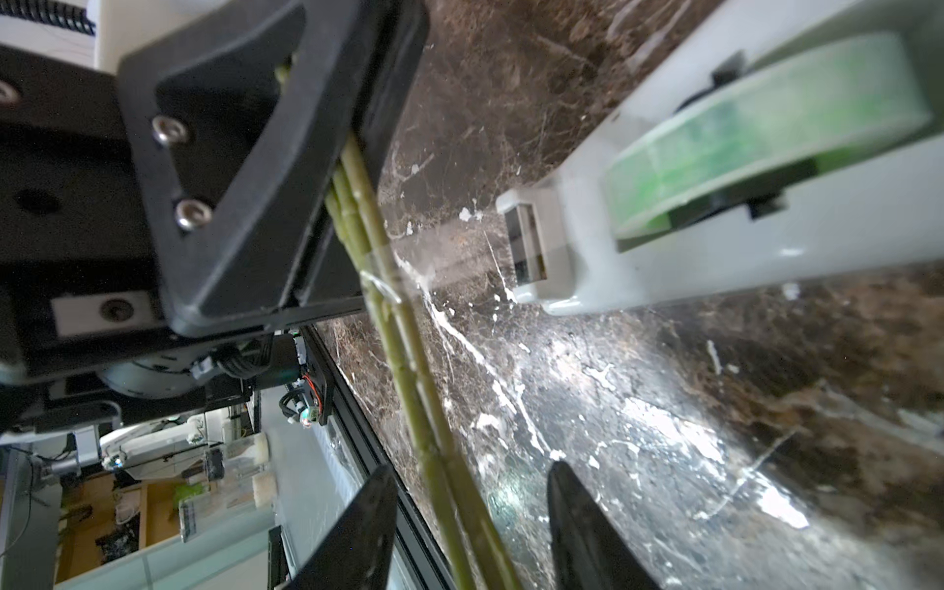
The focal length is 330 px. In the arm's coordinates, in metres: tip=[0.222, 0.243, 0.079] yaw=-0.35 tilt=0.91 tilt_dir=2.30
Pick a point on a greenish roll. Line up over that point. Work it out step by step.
Greenish roll: pixel (834, 103)
Spot straight below the gripper: (596, 411)
Error right in the image ≈ 0.063 m
Error up in the image ≈ 0.083 m
Image right, in the arm's axes = (cos(yaw), sin(yaw)) = (cos(-0.35), sin(-0.35)) = (0.939, -0.343)
Image up, in the arm's axes = (-sin(yaw), cos(yaw)) = (0.343, 0.939)
Move = error right · image right + error up · image up = 0.063 · (0.939, -0.343) + 0.083 · (0.343, 0.939) = (0.088, 0.056) m
Goal = tip + move = (0.222, 0.243) + (0.088, 0.056) = (0.310, 0.299) m
Distance to move = √(0.088² + 0.056²) = 0.104 m
Lined up already (within 0.02 m)? 0.104 ≥ 0.02, so no
